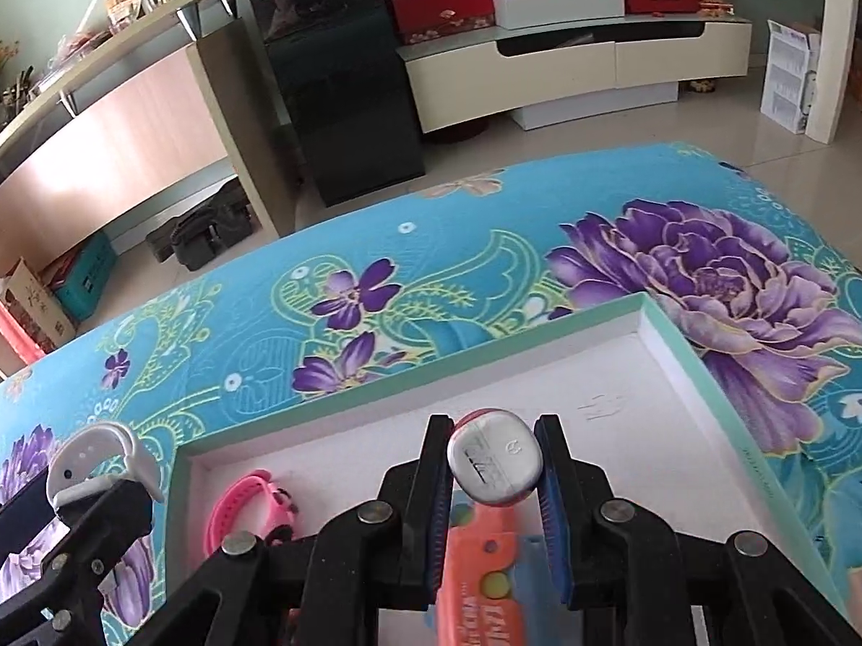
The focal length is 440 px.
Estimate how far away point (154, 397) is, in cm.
27.0
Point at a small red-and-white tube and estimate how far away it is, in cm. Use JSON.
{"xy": [493, 458], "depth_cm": 9.2}
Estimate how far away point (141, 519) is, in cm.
10.4
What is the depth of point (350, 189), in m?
1.215
